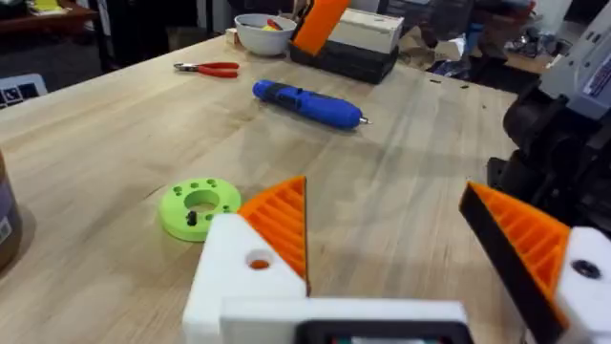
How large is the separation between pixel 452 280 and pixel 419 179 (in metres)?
0.177

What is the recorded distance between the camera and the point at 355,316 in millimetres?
101

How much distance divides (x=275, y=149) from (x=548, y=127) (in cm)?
34.2

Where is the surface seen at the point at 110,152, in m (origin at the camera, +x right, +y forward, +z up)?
(-0.261, 0.471, 0.031)

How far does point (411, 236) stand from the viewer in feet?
1.340

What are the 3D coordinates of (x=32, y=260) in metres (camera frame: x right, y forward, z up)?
(-0.250, 0.322, -0.078)

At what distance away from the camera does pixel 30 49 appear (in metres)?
3.027

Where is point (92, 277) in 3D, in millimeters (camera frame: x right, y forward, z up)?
(-191, 315, -92)

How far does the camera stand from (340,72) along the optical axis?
809 millimetres

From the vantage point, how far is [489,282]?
369 millimetres

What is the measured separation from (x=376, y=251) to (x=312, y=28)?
0.804ft

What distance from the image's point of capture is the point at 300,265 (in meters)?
0.141

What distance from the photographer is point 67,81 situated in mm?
2606

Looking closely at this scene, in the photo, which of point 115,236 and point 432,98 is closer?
point 115,236

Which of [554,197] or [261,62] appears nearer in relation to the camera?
[554,197]

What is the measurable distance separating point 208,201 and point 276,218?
259 millimetres

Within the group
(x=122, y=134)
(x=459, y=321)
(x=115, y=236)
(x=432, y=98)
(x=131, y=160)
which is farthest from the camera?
(x=432, y=98)

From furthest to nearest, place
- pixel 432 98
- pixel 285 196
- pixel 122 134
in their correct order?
pixel 432 98 → pixel 122 134 → pixel 285 196

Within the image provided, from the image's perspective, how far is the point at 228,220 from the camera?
0.151 meters

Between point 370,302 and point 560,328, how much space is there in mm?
80

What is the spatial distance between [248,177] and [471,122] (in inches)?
18.75

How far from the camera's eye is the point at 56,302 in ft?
0.960

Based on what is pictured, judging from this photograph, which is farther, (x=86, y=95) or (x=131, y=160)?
(x=86, y=95)
